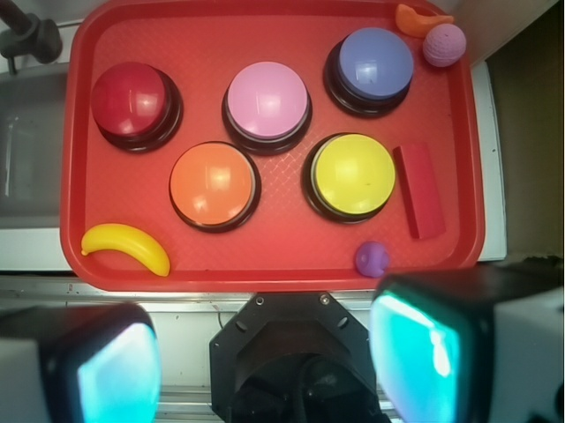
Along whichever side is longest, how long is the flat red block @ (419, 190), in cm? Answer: 9.1 cm
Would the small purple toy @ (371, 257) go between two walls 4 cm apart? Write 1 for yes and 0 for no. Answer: 1
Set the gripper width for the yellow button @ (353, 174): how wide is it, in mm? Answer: 73 mm
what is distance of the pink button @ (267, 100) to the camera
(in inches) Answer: 10.1 in
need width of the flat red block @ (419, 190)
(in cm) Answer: 3.4 cm
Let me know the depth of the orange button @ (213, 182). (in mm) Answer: 248 mm
